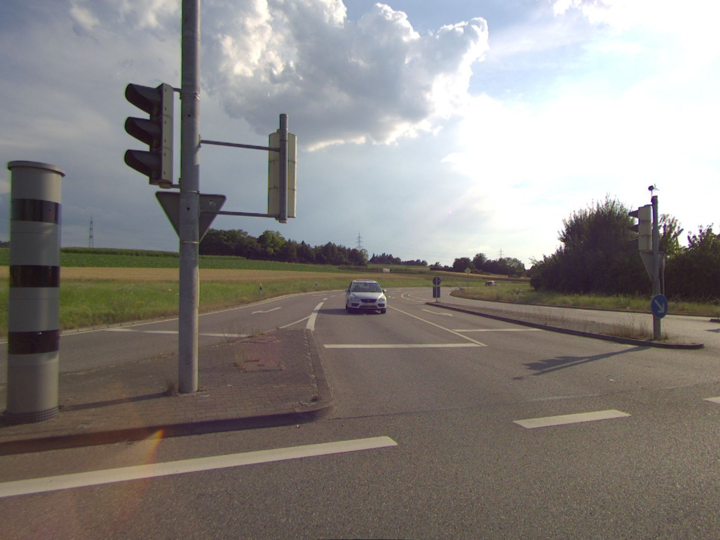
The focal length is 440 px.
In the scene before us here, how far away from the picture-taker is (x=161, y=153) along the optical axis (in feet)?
17.3

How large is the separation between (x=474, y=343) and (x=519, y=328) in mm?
3720

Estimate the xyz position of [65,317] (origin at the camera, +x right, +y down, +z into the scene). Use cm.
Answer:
(-808, 125, 1229)

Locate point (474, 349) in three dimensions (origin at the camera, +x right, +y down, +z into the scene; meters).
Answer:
(2.40, 1.61, 9.22)

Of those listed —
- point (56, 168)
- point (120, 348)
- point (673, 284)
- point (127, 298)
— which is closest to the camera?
point (56, 168)

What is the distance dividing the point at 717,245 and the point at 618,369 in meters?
31.8

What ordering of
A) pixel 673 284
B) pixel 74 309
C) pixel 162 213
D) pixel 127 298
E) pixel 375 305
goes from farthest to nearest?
pixel 673 284, pixel 375 305, pixel 127 298, pixel 74 309, pixel 162 213

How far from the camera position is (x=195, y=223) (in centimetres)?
565

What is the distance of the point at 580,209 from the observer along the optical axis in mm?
50731

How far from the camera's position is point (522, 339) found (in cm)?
1095

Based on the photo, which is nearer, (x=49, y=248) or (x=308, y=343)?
(x=49, y=248)

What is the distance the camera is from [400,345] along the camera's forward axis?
960cm

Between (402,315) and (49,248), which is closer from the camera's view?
(49,248)

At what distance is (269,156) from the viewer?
6085 millimetres

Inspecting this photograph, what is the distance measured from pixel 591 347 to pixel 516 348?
1730mm

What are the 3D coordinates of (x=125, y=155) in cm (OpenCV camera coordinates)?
(-268, -126, 512)

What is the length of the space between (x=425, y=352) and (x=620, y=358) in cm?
366

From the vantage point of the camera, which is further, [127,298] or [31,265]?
[127,298]

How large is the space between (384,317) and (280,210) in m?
11.1

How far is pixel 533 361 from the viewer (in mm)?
8015

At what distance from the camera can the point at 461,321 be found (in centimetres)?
1527

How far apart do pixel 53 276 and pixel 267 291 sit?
28.0 meters

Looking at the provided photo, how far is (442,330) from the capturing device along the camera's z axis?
12565mm
